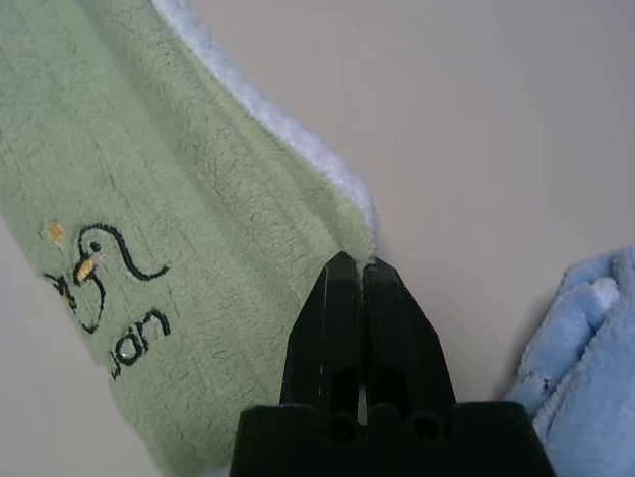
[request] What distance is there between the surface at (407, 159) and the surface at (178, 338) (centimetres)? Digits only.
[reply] 13.3
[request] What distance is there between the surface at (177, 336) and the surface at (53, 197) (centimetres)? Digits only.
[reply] 6.7
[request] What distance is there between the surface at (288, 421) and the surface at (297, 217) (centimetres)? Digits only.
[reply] 8.9
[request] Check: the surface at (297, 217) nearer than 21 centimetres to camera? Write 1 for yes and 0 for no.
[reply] 1
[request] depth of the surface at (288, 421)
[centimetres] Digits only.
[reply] 6.5
